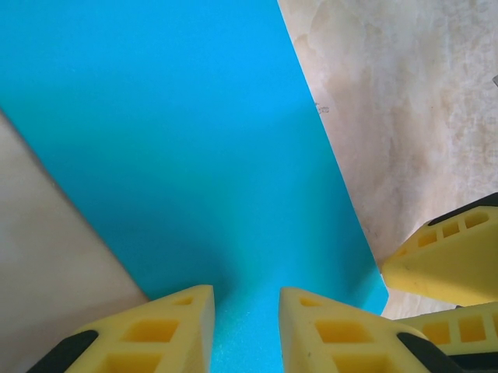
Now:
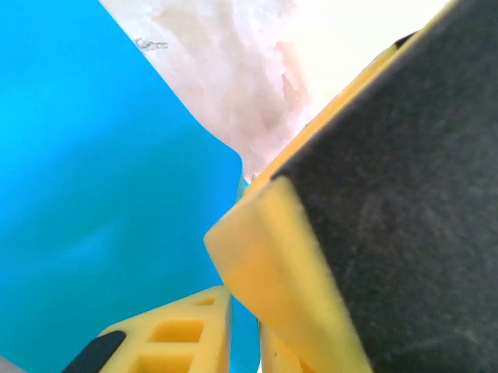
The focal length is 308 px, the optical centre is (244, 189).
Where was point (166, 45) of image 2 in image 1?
[327, 109]
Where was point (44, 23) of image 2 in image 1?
[262, 88]
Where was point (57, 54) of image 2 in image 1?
[266, 115]
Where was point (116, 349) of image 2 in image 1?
on the gripper
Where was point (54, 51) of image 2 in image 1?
[264, 113]
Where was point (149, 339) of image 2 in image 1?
on the gripper
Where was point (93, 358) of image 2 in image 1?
on the gripper
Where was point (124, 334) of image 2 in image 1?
on the gripper
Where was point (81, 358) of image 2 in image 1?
on the gripper
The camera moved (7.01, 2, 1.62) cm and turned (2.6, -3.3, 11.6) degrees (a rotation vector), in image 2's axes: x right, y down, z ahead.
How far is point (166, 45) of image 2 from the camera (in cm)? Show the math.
Same point in image 1: (327, 109)
Lens distortion: small
With the camera's turn undone = (327, 109) rotated by (-2.6, 3.3, -11.6) degrees = (329, 106)
Parallax in x = 329 - 166 = 163 px
Pixels from centre = 329 - 244 = 85 px
Depth = (focal length × move right - pixels from centre × move ahead) / parallax = (308 × 7.01 - 85 × 1.62) / 163 = (2159.08 - 137.7) / 163 = 2021.38 / 163 = 12.4 cm
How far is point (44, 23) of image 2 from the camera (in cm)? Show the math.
Same point in image 1: (262, 88)
Lens distortion: small
With the camera's turn undone = (262, 88) rotated by (-2.6, 3.3, -11.6) degrees = (260, 100)
Parallax in x = 260 - 44 = 216 px
Pixels from centre = 260 - 244 = 16 px
Depth = (focal length × move right - pixels from centre × move ahead) / parallax = (308 × 7.01 - 16 × 1.62) / 216 = (2159.08 - 25.92) / 216 = 2133.16 / 216 = 9.9 cm
